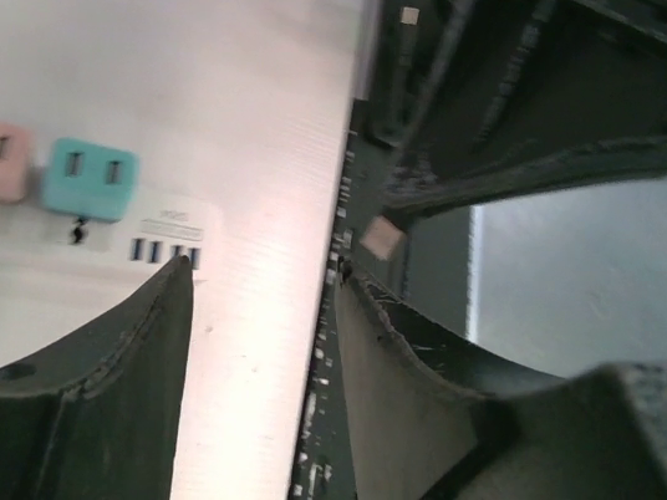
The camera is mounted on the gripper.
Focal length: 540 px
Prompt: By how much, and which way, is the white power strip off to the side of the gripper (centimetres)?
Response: 12.2 cm left or so.

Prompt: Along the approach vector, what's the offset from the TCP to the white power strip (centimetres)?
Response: 7.7 cm from the fingertips.

